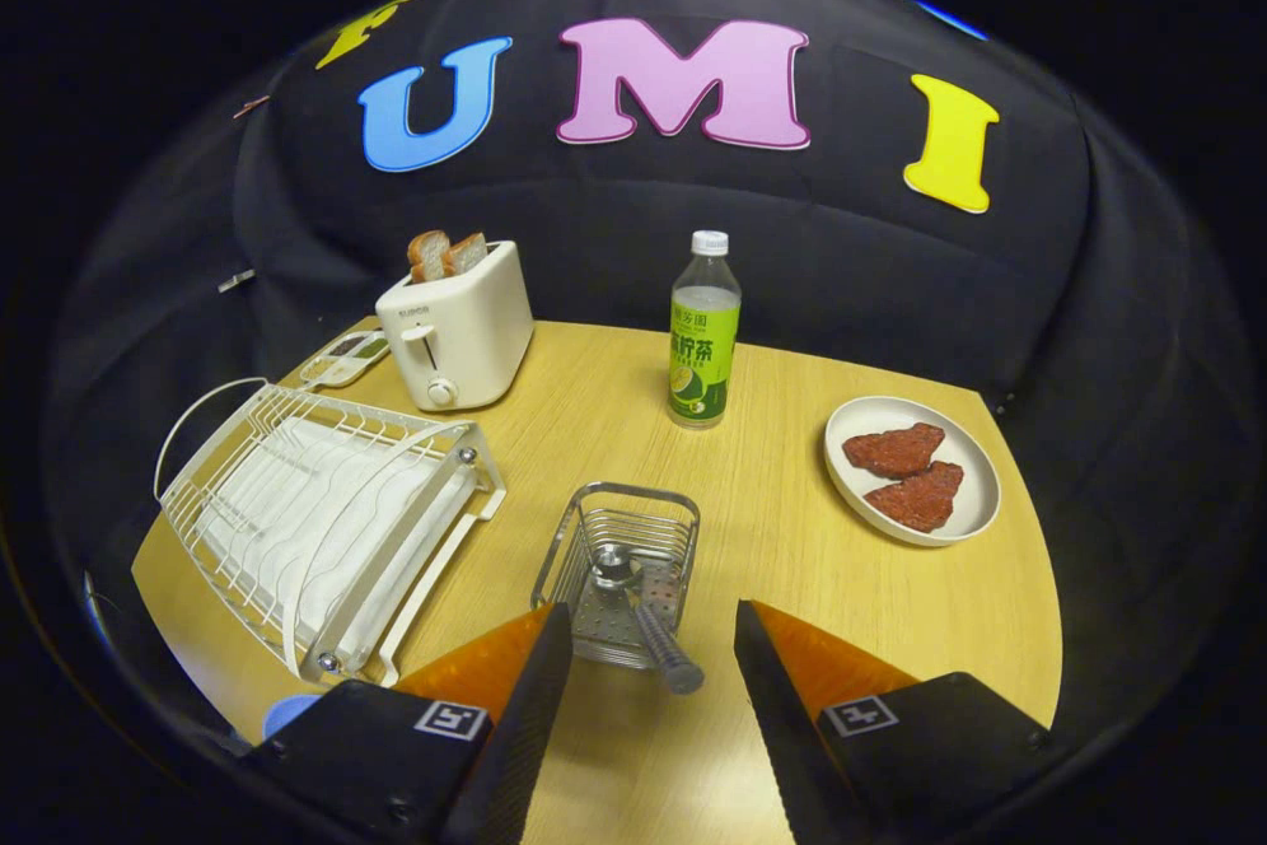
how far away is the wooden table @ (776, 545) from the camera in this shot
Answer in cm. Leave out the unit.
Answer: 29.7
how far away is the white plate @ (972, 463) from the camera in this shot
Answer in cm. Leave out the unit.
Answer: 34.1
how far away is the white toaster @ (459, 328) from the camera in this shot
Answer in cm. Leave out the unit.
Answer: 35.4
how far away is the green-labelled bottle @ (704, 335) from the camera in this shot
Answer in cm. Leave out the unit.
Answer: 33.0
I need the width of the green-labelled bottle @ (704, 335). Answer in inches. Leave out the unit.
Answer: 2.2
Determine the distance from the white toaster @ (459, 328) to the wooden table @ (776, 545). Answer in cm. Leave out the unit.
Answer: 35.7
